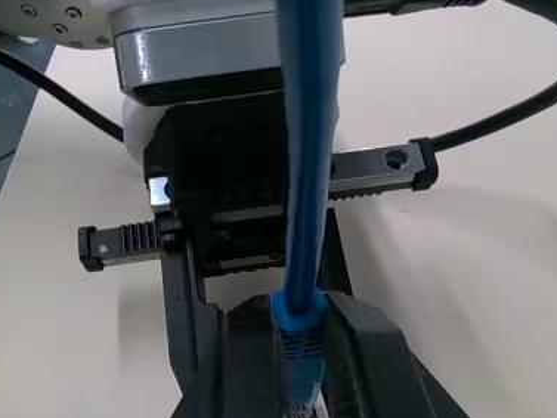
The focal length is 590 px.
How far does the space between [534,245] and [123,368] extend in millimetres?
146

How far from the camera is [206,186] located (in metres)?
0.144

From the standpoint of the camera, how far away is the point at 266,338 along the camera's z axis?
0.077 m

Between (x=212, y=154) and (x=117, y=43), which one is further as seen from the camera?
(x=212, y=154)

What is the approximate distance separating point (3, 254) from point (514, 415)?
0.191 m

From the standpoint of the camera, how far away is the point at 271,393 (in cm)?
6.7

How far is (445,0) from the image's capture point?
0.131m

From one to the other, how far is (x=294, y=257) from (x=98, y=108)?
0.227 metres

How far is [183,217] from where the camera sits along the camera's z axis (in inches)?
5.70

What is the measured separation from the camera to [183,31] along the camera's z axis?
0.102 m

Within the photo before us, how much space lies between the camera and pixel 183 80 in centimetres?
10.6

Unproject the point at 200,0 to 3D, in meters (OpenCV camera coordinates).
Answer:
(-0.013, -0.035, 0.101)

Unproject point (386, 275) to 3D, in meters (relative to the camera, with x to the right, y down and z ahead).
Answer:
(0.037, 0.023, 0.203)

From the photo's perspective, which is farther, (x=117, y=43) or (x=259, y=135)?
(x=259, y=135)

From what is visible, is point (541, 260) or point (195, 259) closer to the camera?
point (195, 259)

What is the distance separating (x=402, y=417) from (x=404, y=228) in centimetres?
15.8

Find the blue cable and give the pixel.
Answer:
(303, 99)

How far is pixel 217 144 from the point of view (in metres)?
0.143
